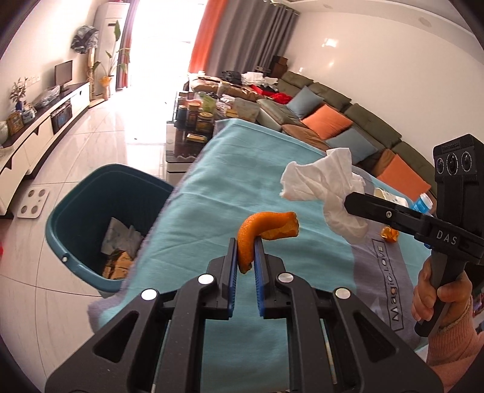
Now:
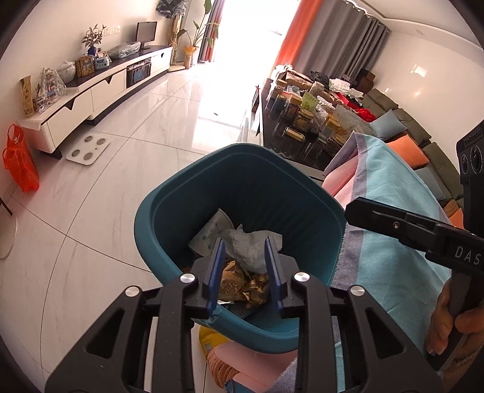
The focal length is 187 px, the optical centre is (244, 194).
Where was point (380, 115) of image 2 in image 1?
[295, 94]
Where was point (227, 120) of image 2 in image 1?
[149, 140]
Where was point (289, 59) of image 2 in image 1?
[201, 65]
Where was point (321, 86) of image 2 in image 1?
[227, 84]
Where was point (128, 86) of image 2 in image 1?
[54, 133]
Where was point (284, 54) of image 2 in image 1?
[195, 61]
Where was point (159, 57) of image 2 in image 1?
[78, 96]
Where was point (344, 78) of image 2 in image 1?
[257, 70]
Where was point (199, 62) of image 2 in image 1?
[117, 90]
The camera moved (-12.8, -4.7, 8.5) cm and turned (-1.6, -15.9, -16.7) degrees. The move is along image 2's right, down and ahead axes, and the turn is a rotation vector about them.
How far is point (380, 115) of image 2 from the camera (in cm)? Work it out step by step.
In image 1: (295, 94)
Lens distortion: too large to triangulate
Depth ≈ 186.3 cm
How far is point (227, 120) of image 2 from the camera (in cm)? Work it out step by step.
In image 1: (149, 140)
Lens distortion: too large to triangulate
Depth ≈ 160.0 cm
